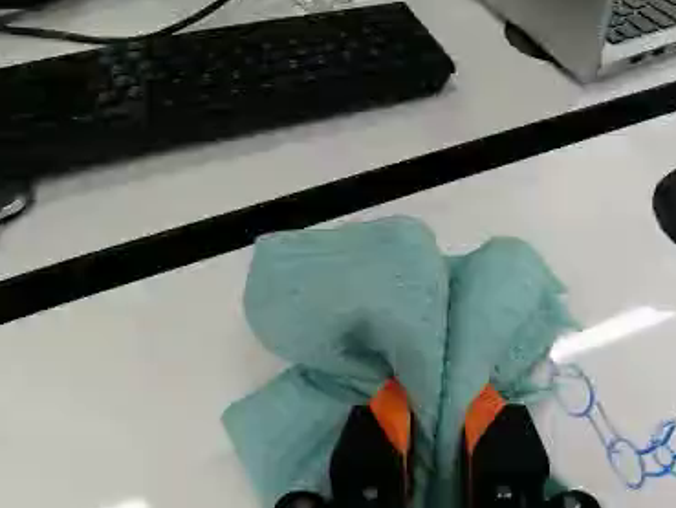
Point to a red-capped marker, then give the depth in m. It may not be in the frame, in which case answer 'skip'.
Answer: skip
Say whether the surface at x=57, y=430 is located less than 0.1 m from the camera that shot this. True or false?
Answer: False
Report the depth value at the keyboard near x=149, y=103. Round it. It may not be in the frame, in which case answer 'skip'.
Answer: 0.33 m
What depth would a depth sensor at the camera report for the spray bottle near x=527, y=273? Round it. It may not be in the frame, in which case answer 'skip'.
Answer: skip
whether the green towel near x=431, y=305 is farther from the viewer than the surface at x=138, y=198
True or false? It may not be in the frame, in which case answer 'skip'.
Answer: False
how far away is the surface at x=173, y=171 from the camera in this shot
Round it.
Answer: 0.33 m
